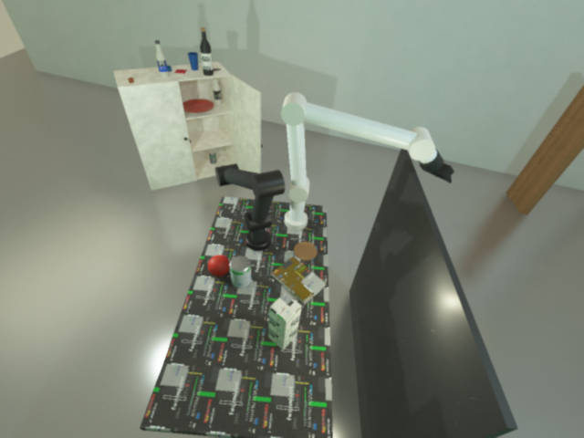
Is the coaster at 305,251 farther from the camera than the can at 240,271, or is it the other way around?
The coaster

If you measured straight from the coaster at 305,251 to the box at 284,320 with a ruler, what would you get?
About 0.461 m

If you measured straight from the book at 298,279 to the can at 240,271 with a ruler, what would you get?
About 0.235 m

Which is the more distant of the book at 298,279 and the box at 284,320?
The book

How much distance separates the camera from the spot at 254,238?
About 1.252 m

Calculate the distance from the spot at 432,161 to the spot at 294,287.
About 0.672 m

